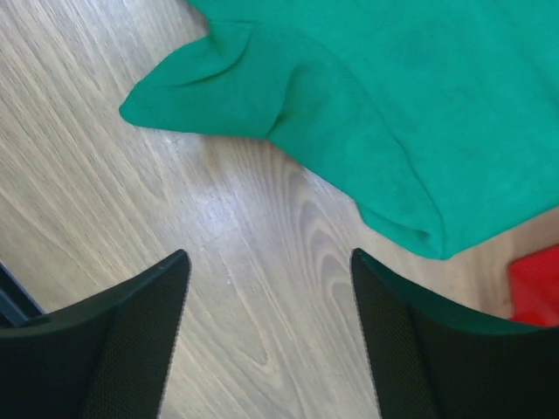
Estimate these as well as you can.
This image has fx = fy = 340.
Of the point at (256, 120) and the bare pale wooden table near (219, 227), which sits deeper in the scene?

The bare pale wooden table near (219, 227) is further.

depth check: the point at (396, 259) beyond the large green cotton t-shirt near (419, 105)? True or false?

true

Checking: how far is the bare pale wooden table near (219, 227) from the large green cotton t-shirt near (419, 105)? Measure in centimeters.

Just about 13.3 cm.

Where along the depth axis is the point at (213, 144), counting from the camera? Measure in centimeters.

Depth: 18.8 cm.

